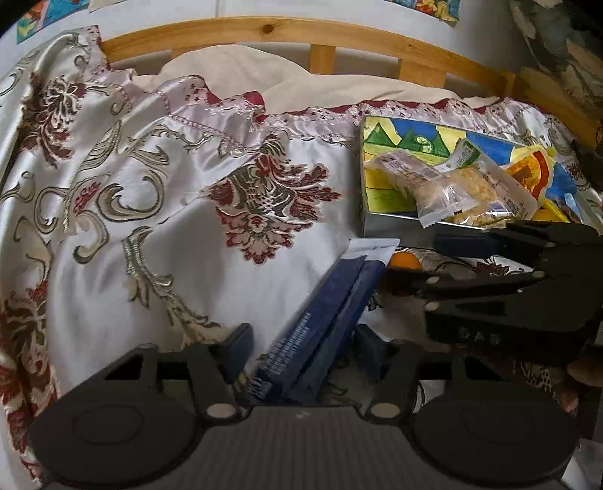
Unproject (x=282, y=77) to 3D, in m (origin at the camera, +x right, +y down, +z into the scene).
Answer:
(-0.037, -0.314, 0.401)

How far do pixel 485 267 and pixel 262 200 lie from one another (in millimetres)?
219

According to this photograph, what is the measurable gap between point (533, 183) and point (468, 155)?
0.101m

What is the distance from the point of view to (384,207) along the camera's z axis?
275 millimetres

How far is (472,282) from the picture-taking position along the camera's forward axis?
12.4 cm

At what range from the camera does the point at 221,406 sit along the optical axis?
0.061 m

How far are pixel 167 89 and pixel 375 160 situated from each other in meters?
0.286

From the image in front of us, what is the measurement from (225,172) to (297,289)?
7.03 inches

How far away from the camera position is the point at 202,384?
0.070 metres

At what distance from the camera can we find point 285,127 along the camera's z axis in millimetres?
378

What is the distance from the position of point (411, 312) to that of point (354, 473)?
0.160 m

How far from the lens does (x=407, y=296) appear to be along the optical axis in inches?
7.75

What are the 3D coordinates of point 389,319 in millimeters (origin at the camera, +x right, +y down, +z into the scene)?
(58, 39, 182)

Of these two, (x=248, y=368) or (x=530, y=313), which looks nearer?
(x=530, y=313)

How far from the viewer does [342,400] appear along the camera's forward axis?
0.130 m

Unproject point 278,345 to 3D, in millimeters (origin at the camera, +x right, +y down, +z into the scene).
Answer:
(-14, 46, 150)

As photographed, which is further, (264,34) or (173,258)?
(264,34)

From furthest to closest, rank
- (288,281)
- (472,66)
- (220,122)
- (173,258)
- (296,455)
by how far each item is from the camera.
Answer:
(472,66)
(220,122)
(288,281)
(173,258)
(296,455)

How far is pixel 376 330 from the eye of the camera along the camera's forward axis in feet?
0.569

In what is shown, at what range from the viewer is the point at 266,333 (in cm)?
16.9

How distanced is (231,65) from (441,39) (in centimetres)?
50.1

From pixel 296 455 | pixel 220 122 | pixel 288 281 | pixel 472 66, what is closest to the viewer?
pixel 296 455

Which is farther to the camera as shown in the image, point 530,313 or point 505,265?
point 505,265
